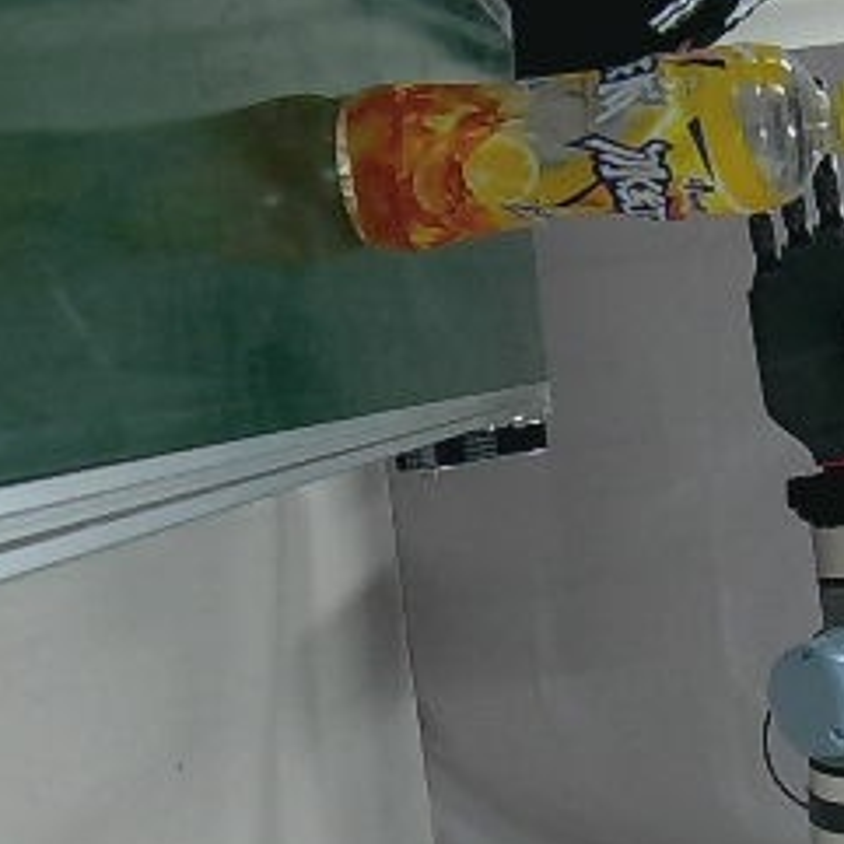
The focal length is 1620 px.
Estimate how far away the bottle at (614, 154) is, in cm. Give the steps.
Actual size ≈ 5.7 cm
Opposite edges: (606, 73), (621, 215)
Size in pixels = √((621 − 606)² + (215 − 73)²) = 143 px
Depth = focal length × actual size / size in pixels = 1620 × 5.7 / 143 = 64.6 cm
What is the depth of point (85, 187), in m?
0.378
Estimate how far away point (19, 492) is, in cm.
32.8
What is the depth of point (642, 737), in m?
1.529
